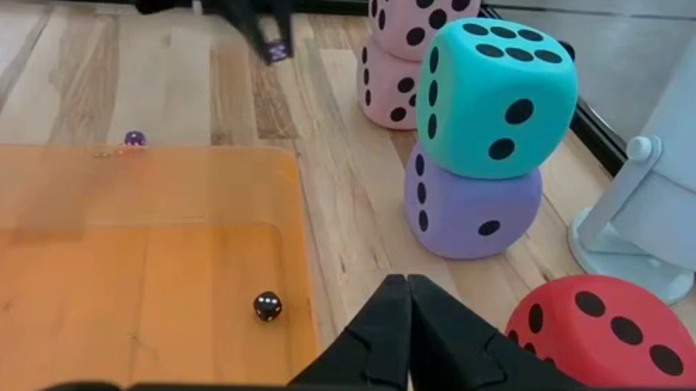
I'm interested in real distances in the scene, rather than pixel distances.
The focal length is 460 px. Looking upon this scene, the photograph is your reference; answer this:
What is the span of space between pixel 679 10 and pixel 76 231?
4.858 metres

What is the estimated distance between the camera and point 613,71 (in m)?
2.779

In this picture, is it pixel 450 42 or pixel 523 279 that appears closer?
pixel 450 42

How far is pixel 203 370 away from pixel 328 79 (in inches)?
14.35

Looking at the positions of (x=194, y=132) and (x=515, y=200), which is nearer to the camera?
(x=515, y=200)

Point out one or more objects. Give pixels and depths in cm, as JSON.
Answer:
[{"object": "small dark bead", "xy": [269, 305], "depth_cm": 29.5}, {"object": "tray", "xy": [97, 269], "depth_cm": 31.3}]

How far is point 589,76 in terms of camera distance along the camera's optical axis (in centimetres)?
267.7

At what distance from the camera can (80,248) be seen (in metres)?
0.324

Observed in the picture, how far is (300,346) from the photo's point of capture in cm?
28.9

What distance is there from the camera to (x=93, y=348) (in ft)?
0.896

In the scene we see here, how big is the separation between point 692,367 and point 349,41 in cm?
52.1

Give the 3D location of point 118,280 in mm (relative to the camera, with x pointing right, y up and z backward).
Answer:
(-153, -57, -309)

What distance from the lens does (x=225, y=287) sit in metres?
0.315

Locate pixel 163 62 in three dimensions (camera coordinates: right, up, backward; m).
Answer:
(-0.203, 0.146, -0.518)

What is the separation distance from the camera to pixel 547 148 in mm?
289

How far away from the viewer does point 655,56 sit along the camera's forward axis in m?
3.021

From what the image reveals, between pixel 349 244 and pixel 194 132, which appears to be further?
pixel 194 132

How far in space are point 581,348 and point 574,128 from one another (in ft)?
1.221
